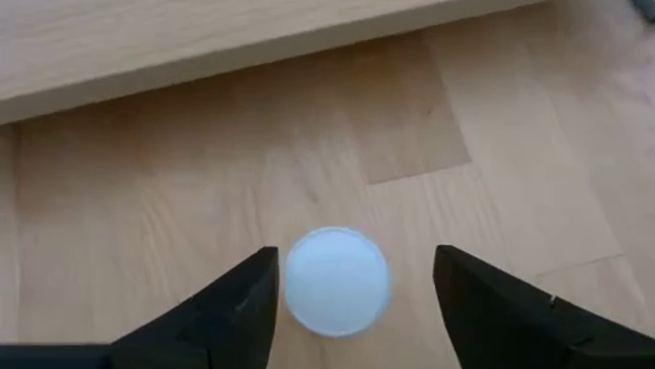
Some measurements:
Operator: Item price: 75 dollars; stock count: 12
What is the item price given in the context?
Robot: 75 dollars
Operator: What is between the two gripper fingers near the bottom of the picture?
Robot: It is a flat, round disc that looks like a lid or cap.
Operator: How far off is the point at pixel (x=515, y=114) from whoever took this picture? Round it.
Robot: 19 centimeters
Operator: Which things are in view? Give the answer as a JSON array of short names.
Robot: ["round pale disc", "two gripper fingers", "wooden surface", "wooden board", "dark object at the top right corner"]
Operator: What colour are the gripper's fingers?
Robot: The gripper's fingers are black.
